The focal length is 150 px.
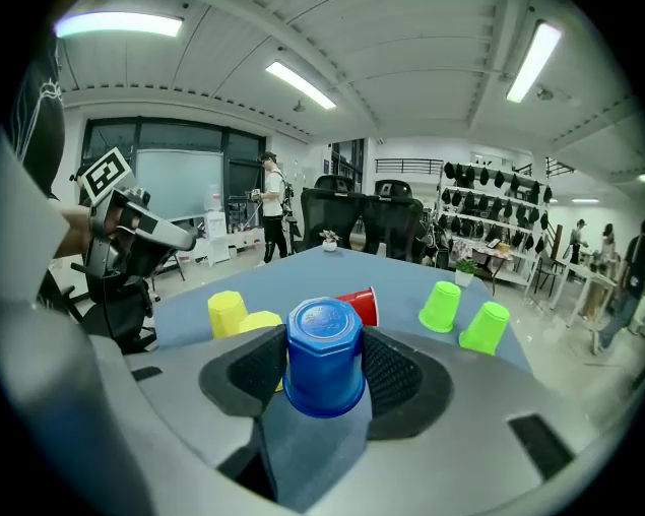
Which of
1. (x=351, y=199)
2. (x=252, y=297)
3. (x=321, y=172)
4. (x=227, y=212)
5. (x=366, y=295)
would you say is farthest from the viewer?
(x=321, y=172)

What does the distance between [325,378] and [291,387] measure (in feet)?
0.115

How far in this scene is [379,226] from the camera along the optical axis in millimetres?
1206

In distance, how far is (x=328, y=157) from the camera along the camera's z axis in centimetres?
448.9

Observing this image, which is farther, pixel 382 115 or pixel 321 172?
pixel 321 172

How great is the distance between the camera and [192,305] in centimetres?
27.2

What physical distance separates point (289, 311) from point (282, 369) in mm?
215

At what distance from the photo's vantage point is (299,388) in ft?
0.297

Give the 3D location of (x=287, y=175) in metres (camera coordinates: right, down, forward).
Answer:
(-0.737, -1.747, 2.957)

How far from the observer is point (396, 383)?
5.8cm

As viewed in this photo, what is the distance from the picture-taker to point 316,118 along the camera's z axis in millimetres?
2625

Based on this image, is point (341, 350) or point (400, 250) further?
point (400, 250)

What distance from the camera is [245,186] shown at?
119.52 inches

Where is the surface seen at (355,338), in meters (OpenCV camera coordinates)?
(0.020, 0.049, 0.086)

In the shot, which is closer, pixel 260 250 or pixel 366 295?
pixel 366 295

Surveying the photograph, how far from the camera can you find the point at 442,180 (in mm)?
1926

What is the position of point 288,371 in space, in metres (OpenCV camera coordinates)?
(-0.024, 0.079, 0.092)

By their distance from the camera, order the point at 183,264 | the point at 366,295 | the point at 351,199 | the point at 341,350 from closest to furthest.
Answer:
the point at 341,350 < the point at 366,295 < the point at 351,199 < the point at 183,264

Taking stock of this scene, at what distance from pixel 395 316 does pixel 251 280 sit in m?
0.368

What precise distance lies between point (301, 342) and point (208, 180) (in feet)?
11.657

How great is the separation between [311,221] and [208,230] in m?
2.079

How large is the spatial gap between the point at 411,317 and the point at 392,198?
960mm

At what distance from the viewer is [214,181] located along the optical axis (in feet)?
8.180
